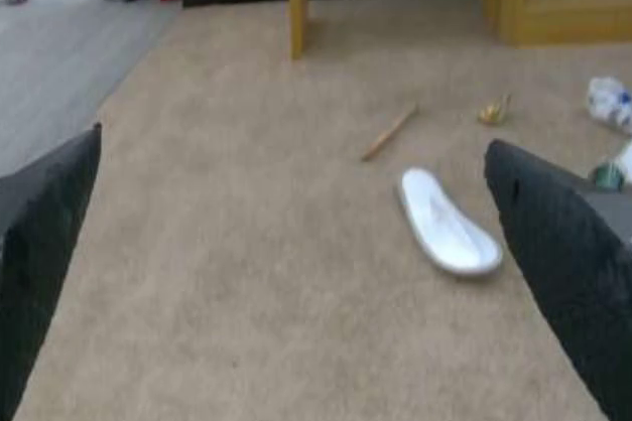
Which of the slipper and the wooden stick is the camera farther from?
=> the wooden stick
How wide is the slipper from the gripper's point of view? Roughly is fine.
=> 9 cm
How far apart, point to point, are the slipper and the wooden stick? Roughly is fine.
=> 34 cm
